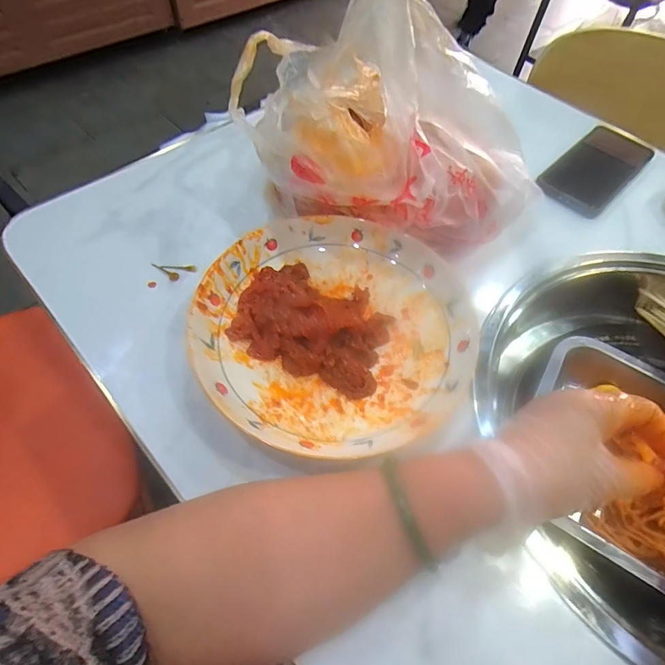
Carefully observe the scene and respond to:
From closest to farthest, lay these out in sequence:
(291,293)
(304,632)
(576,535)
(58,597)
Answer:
(58,597) → (304,632) → (576,535) → (291,293)

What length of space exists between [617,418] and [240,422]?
248 mm

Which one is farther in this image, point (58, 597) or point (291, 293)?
point (291, 293)

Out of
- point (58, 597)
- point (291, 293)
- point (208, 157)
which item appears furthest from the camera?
point (208, 157)

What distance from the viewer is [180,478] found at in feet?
1.029

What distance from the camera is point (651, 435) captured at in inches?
11.44

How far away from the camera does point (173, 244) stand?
0.443 meters

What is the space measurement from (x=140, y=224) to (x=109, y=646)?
368 millimetres

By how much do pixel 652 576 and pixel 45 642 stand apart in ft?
1.183

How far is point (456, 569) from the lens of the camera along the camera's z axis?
0.289 meters

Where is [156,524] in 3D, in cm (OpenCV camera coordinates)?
(-9.9, 10.8, 24.3)

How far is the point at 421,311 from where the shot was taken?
1.294 ft

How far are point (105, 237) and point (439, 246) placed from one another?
1.080 feet

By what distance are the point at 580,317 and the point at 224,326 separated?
1.294ft

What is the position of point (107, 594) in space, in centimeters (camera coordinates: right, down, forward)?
(-11.1, 12.9, 21.4)

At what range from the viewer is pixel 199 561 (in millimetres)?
222

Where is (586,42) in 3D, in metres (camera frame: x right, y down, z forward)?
(0.363, -0.413, 0.619)

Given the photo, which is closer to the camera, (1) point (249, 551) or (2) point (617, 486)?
(1) point (249, 551)

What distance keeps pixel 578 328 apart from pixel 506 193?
0.192 meters

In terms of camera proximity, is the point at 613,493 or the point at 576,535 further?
the point at 576,535

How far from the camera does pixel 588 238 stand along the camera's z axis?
1.578 ft

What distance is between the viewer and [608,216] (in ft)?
1.632

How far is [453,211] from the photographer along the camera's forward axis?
1.209ft
